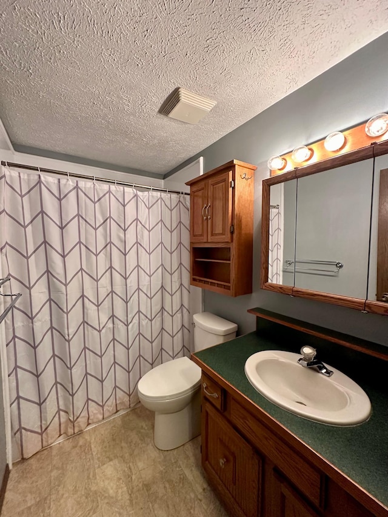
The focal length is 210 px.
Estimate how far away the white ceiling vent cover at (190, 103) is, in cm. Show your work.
Endpoints: (158, 112), (216, 102)
Actual size ≈ 37.7 cm
Size in the image = √((216 - 158)² + (112 - 102)²) = 59 px
Distance = focal length × actual size / size in the image = 210 × 37.7 / 59 = 134.2 cm
